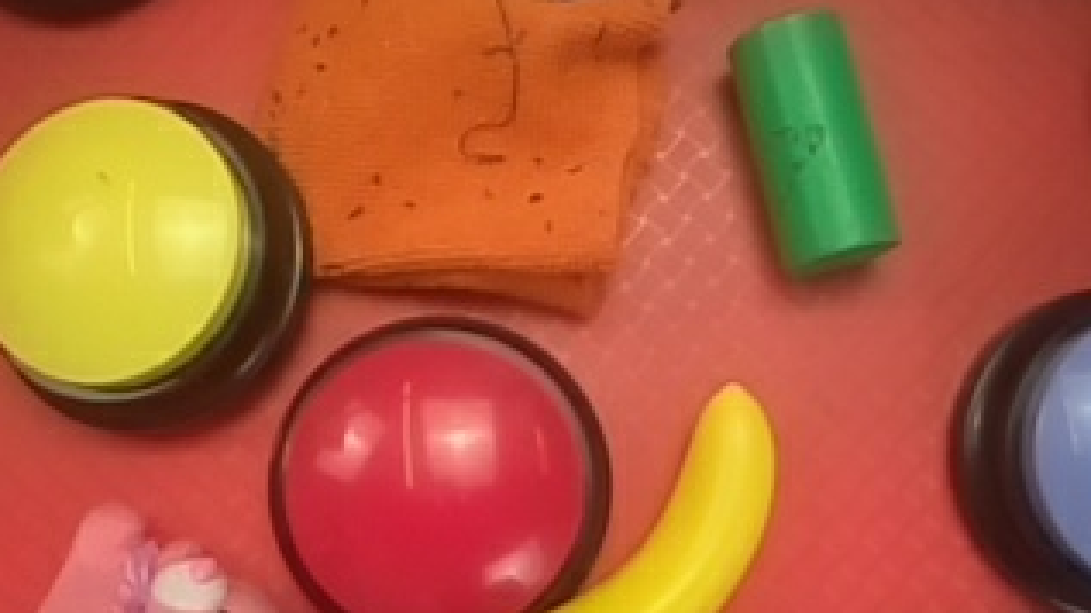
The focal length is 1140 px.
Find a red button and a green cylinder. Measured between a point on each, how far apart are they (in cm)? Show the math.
Red button: at (435, 480), depth ≈ 27.5 cm
Green cylinder: at (813, 142), depth ≈ 28.2 cm
Difference in the image plane ≈ 12.6 cm
Depth difference = 28.2 - 27.5 = 0.7 cm
Distance = sqrt(difference in the image plane^2 + depth difference^2) = sqrt(12.6^2 + 0.7^2) = 12.6 cm
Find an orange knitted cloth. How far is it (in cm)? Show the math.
Pixel: (462, 129)
Opposite edges: (277, 66), (640, 176)
Apparent span = sqrt((640 - 277)^2 + (176 - 66)^2) = 379 px
True span ≈ 10.1 cm
Depth = focal length * true span / apparent span = 1140 * 10.1 / 379 = 30.4 cm
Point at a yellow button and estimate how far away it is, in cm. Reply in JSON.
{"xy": [118, 242], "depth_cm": 26.9}
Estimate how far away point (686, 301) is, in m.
0.30
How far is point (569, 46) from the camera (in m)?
0.28
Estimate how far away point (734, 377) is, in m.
0.30
